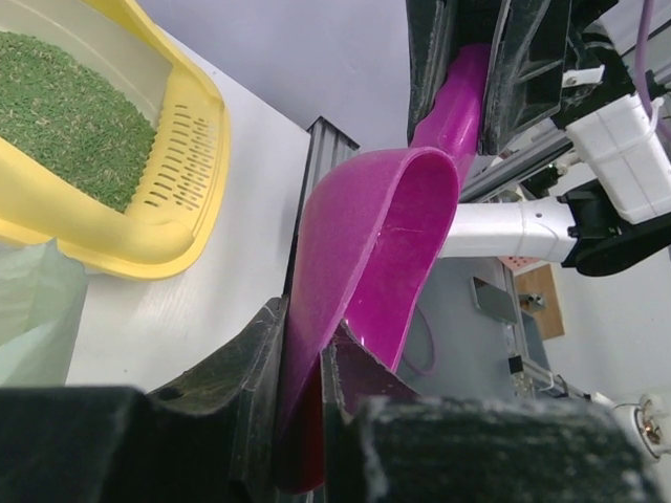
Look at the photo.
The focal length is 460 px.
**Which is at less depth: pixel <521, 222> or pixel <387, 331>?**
Pixel <387, 331>

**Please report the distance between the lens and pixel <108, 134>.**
0.465 m

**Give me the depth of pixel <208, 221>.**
0.433 m

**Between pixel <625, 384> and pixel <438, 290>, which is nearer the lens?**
Pixel <438, 290>

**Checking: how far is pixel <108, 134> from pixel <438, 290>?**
0.569 m

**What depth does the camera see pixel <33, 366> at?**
0.179 m

